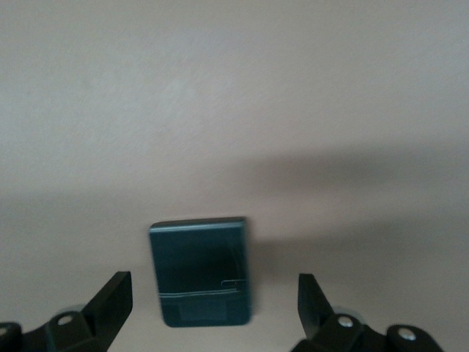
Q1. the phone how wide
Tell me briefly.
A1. 7.1 centimetres, roughly.

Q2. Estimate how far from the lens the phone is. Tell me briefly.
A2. Looks like 21.1 centimetres.

